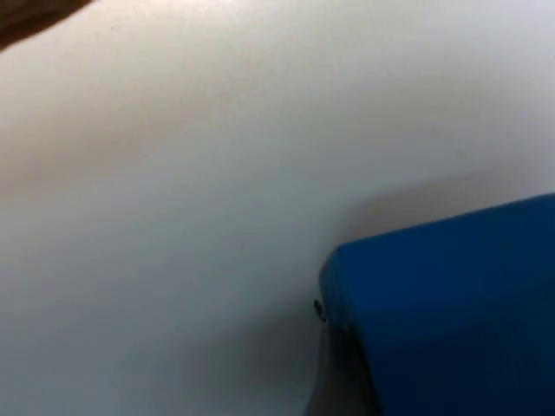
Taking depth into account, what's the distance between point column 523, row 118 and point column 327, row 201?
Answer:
7.2cm
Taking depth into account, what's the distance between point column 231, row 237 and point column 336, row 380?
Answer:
8.7cm
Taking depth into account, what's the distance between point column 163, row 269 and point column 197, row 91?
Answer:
6.3cm
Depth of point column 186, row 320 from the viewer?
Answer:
16.5cm
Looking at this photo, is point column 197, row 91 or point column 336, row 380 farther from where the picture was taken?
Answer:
point column 197, row 91
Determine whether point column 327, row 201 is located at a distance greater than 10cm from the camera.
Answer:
yes
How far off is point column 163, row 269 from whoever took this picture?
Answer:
16.9cm
